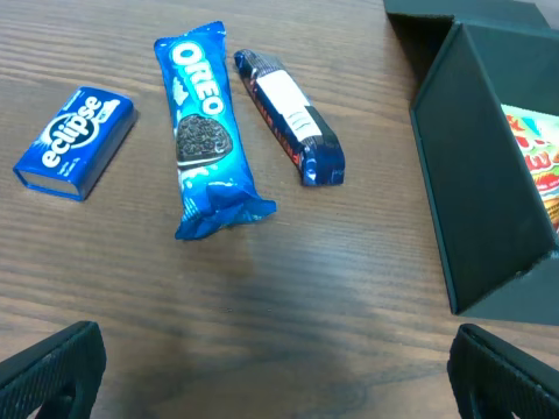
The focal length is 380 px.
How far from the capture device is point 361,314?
21.4cm

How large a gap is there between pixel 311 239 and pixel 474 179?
101mm

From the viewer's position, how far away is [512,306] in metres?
0.205

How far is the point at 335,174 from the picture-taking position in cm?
25.3

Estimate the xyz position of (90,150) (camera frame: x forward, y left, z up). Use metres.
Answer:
(0.227, 0.115, 0.036)

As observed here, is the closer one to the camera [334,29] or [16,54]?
[16,54]

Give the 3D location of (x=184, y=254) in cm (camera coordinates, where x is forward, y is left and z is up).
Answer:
(22.1, 5.6, -2.6)

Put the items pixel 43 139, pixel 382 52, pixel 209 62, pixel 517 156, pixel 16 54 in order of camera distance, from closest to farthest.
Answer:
pixel 517 156
pixel 43 139
pixel 209 62
pixel 16 54
pixel 382 52

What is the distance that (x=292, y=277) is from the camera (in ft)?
0.725

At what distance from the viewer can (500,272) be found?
18.8 centimetres

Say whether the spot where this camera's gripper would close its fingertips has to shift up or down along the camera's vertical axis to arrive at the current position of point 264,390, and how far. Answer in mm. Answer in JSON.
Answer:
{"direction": "down", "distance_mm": 55}

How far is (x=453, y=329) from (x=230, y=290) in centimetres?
12.9

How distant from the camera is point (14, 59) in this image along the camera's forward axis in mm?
296

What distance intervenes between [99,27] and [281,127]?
0.207 metres

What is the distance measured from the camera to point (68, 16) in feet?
1.110

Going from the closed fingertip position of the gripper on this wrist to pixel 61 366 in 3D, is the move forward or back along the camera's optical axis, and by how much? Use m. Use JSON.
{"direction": "back", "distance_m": 0.018}

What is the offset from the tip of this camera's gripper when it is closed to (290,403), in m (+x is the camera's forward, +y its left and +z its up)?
(0.088, -0.008, -0.061)

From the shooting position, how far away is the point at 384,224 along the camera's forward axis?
251 millimetres

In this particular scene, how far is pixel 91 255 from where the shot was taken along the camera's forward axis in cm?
21.3

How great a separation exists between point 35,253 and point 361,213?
19.8 cm

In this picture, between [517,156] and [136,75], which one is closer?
[517,156]

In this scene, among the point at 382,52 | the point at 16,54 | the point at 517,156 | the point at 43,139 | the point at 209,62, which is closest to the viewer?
the point at 517,156

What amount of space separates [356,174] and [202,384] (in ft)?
0.561

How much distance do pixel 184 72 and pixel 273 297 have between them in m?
0.160

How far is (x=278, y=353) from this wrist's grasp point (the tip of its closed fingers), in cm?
10.9

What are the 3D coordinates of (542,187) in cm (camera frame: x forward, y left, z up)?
(26.0, -18.1, 1.5)

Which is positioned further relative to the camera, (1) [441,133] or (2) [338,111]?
(2) [338,111]
